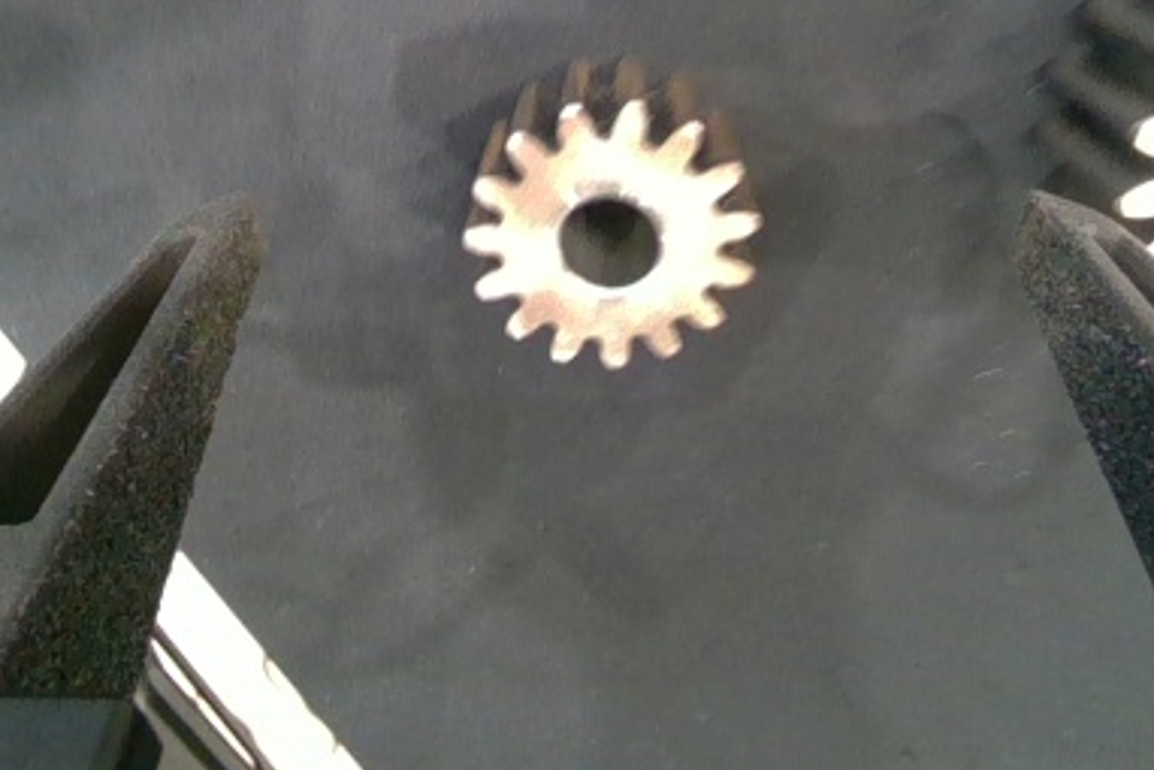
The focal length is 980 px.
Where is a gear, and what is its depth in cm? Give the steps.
Position in the image: (623, 218)
Edge pixels: (471, 191), (748, 237)
Apparent span = sqrt((748 - 471)**2 + (237 - 191)**2) = 281 px
Physical span ~ 3.9 cm
Distance = focal length * physical span / apparent span = 980 * 3.9 / 281 = 13.6 cm
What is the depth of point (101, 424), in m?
0.09
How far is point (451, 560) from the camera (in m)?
0.20
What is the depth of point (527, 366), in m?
0.18
